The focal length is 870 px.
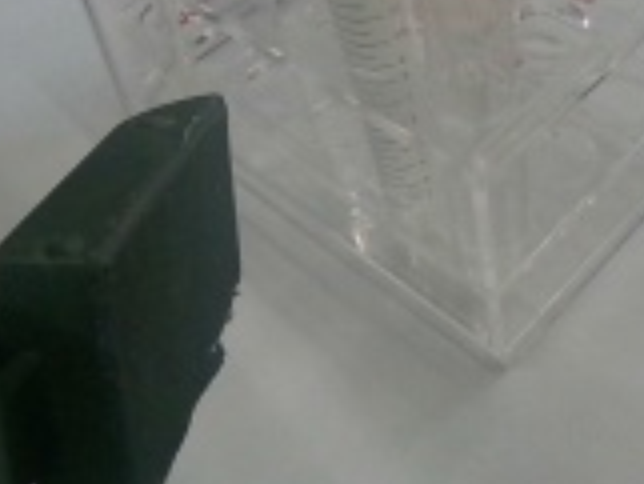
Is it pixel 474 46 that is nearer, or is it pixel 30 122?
pixel 474 46

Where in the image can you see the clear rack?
(586,138)

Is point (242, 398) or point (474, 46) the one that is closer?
point (474, 46)

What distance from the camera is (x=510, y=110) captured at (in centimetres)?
15.6

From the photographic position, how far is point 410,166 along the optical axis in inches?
7.15

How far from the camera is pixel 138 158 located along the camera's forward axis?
0.09 m

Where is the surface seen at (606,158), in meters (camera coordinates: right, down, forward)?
(0.068, -0.020, 0.199)

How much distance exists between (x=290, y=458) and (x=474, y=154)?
8.9cm

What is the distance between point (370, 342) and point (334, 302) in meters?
0.02

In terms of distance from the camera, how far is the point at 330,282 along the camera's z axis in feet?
0.76

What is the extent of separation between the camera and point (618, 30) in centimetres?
16.4

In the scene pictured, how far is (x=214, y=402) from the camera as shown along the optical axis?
8.61 inches

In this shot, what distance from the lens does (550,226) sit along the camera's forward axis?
188 mm

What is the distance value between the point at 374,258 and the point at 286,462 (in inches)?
2.20

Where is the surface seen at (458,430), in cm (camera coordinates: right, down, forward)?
(3.2, 4.3, 20.0)

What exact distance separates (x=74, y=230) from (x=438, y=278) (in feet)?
0.47

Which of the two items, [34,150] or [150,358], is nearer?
[150,358]

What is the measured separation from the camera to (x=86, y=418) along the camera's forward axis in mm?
76
